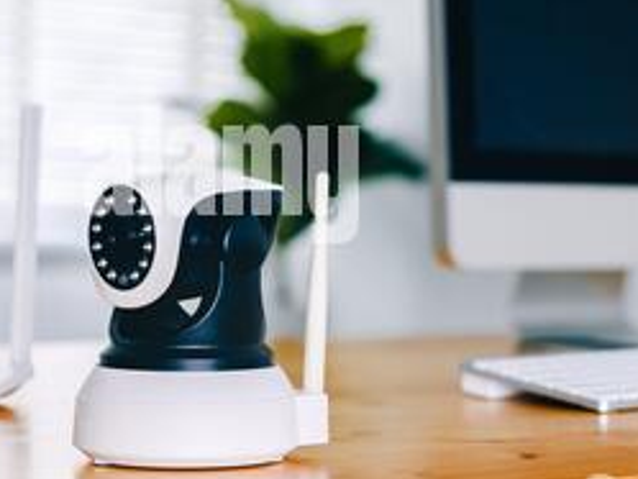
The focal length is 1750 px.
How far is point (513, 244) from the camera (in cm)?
110.6
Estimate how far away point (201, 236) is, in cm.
75.2
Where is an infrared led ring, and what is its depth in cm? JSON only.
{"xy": [121, 236], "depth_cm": 75.2}
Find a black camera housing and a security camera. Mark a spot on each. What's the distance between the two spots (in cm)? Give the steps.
Black camera housing: pixel (196, 283), depth ≈ 75.7 cm
Security camera: pixel (188, 329), depth ≈ 75.4 cm
Offset in the image plane ≈ 2.0 cm
Depth offset = 75.7 - 75.4 = 0.3 cm
Total distance = √(offset in the image plane² + depth offset²) = √(2.0² + 0.3²) = 2.0 cm
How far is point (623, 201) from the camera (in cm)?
116.5
